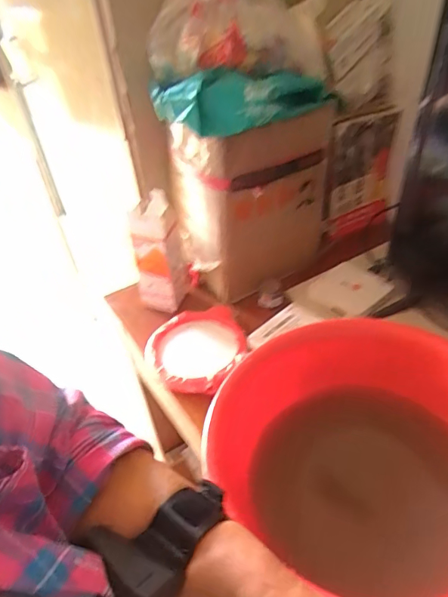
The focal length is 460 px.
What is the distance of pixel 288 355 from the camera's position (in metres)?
0.586

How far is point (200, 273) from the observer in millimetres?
825

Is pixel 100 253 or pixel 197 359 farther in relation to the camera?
pixel 100 253

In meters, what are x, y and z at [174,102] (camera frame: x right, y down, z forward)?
(-0.065, -0.256, 0.644)

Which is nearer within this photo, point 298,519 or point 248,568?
point 248,568

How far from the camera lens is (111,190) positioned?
1.369 metres

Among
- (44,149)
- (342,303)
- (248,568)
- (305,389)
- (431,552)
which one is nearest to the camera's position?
(248,568)

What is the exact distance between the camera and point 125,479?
0.305 meters

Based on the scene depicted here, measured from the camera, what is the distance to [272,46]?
2.149 ft

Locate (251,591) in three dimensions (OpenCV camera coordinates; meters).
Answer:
(0.015, 0.164, 0.243)

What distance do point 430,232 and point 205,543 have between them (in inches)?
29.84

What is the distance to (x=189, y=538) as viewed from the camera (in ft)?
0.898

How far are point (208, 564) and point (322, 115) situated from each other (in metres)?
0.617

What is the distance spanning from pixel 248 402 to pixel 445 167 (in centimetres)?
148.4

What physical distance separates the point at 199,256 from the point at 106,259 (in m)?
0.859

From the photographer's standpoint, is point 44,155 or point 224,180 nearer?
point 224,180

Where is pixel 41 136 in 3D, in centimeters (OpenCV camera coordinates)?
(-53.7, -47.0, 144.8)

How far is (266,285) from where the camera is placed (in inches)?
31.97

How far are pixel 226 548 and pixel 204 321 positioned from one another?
1.648ft

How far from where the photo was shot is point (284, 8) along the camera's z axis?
26.57 inches

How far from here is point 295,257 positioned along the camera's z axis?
82.6cm

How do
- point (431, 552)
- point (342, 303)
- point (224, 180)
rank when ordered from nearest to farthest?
1. point (431, 552)
2. point (224, 180)
3. point (342, 303)

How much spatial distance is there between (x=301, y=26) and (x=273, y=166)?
0.191 metres
